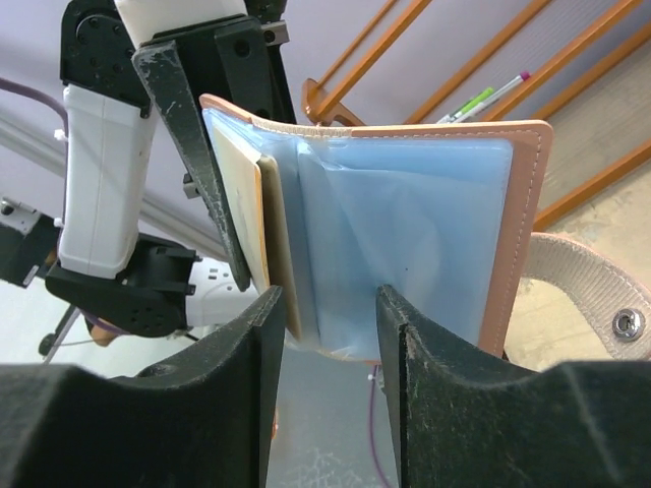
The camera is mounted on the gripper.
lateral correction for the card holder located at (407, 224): Right.
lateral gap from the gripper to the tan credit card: Left 2 cm.
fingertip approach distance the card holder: 1 cm.
